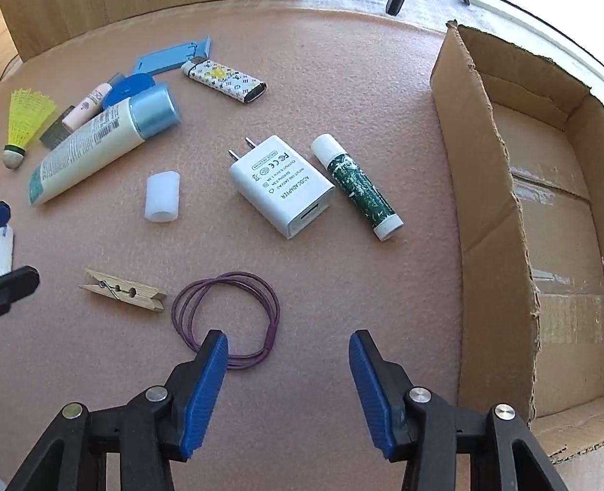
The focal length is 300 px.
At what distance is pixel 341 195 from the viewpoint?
0.559ft

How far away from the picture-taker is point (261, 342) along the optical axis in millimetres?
143

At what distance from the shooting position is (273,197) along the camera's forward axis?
0.476 ft

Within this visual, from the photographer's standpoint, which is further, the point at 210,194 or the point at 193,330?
the point at 210,194

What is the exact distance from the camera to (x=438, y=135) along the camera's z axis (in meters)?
0.187

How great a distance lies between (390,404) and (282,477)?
9.3 centimetres

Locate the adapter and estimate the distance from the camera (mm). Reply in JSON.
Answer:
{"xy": [281, 186], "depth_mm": 147}

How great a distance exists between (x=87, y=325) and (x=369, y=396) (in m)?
0.166

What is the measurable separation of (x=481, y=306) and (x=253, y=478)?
0.470 feet

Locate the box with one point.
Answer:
[574, 235]

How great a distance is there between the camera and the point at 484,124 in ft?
0.385

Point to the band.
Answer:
(224,319)

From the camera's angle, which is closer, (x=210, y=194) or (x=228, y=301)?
(x=228, y=301)

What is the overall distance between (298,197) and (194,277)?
0.071 m

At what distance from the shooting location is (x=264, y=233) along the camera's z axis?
16.3cm

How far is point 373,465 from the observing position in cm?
12.0

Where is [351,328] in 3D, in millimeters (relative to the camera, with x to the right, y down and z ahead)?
(25, 42, 145)

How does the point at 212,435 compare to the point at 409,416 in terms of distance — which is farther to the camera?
the point at 212,435

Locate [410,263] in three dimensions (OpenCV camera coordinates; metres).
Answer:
(0.060, 0.009, 0.156)

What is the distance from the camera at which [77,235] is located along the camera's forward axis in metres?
0.165
